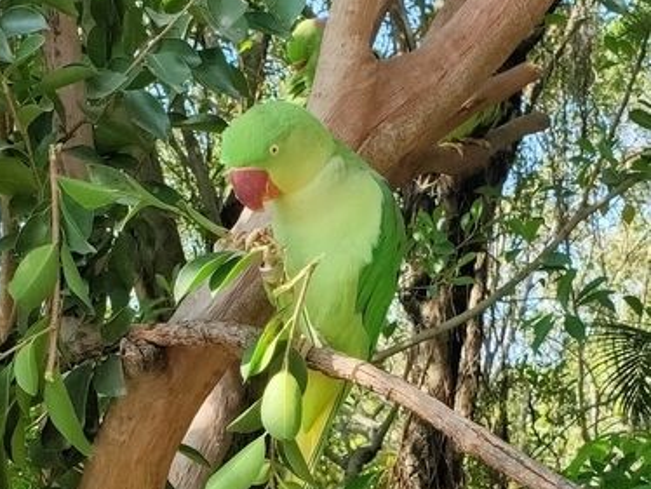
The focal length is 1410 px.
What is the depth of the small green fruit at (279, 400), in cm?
59.3
